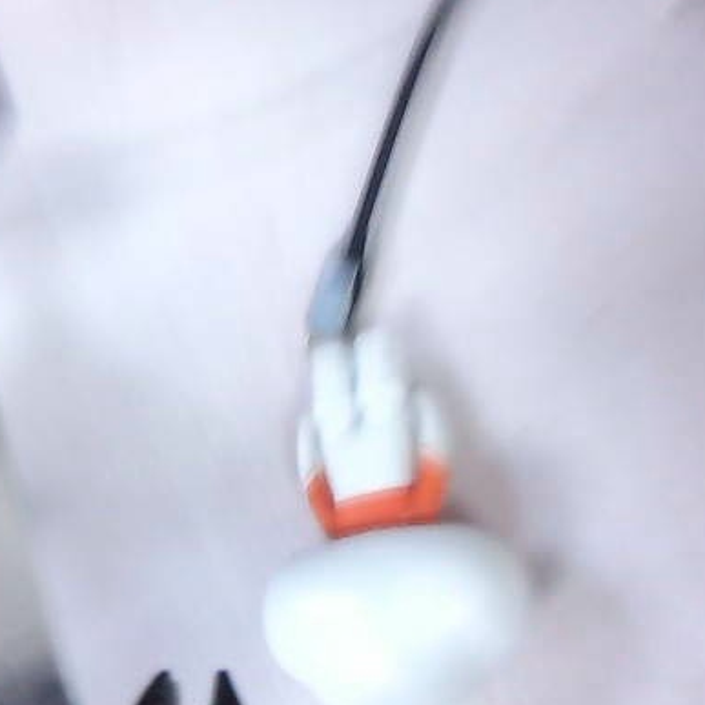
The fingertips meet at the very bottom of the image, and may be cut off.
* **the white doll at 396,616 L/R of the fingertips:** right
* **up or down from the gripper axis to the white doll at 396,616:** down
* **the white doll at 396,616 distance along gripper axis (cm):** 6
